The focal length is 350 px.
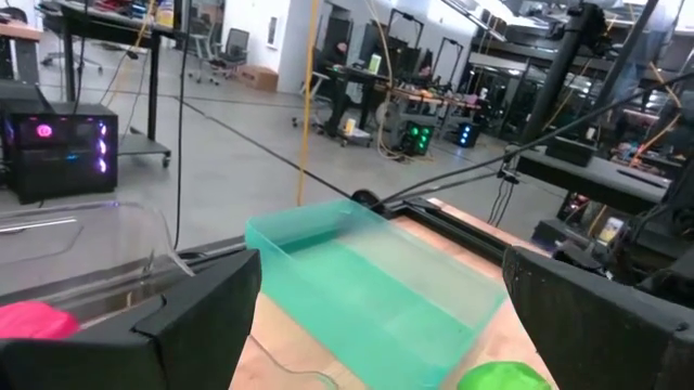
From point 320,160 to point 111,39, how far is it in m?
2.126

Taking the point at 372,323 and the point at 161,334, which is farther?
the point at 372,323

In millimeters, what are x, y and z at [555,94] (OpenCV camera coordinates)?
(584, -296, 990)

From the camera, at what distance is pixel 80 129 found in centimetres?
195.7

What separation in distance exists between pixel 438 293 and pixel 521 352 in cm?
11.3

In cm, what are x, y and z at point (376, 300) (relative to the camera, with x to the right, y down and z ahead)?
(3.3, 12.5, 43.3)

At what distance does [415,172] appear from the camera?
169.53 inches

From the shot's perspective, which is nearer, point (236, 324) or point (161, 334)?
point (161, 334)

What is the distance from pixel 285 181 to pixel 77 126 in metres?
1.489

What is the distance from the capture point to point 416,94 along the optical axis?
492.2 cm

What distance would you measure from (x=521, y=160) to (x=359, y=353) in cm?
89.4

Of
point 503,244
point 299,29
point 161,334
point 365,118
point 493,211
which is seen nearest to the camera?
point 161,334

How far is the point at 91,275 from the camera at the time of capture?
0.281 metres

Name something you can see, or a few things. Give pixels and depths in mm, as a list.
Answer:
- teal tray (380, 282): 471 mm

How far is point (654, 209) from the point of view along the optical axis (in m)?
0.491

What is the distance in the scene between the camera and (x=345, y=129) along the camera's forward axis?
15.874 ft

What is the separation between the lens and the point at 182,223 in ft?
6.723

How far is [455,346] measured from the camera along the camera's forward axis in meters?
0.391
